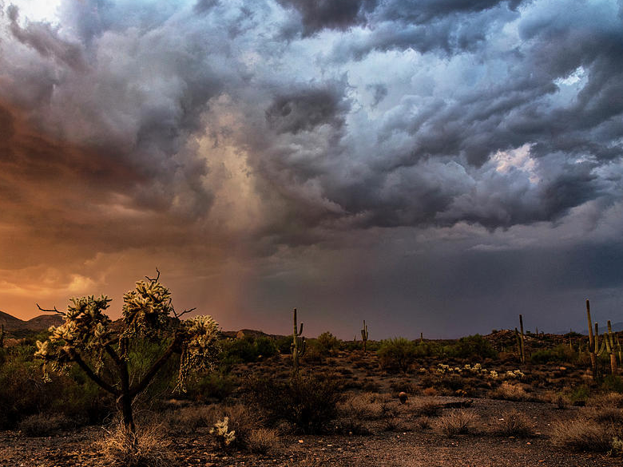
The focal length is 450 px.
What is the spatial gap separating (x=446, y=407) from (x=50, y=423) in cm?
1498

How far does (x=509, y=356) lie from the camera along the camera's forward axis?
46.3 meters

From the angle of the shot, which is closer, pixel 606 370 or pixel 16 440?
pixel 16 440

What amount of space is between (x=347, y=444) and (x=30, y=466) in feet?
24.6

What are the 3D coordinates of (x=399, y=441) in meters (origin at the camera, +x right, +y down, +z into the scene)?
(2.48, 5.90, 12.72)

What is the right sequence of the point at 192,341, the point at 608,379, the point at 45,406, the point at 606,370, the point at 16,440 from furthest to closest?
the point at 606,370 > the point at 608,379 > the point at 45,406 > the point at 16,440 > the point at 192,341

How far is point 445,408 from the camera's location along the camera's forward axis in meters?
19.1

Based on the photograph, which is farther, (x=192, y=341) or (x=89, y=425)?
(x=89, y=425)

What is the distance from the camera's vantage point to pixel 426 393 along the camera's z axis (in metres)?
23.8

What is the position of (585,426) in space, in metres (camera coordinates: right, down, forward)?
(7.05, 5.01, 11.81)

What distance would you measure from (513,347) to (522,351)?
19268mm

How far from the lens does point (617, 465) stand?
1006 centimetres

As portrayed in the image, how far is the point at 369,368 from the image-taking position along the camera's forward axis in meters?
37.0

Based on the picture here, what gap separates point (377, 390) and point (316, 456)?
619 inches

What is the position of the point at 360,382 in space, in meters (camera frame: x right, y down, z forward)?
(3.12, 9.60, 28.82)

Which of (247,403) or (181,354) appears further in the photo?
(247,403)

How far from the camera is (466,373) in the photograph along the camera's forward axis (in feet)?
105

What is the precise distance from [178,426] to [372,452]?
6.09m

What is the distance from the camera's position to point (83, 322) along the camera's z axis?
907 centimetres

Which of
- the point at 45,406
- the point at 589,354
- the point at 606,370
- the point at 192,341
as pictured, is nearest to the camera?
the point at 192,341

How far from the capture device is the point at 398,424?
15247 mm

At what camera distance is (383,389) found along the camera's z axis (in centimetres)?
2674

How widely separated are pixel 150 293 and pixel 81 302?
1.45 meters
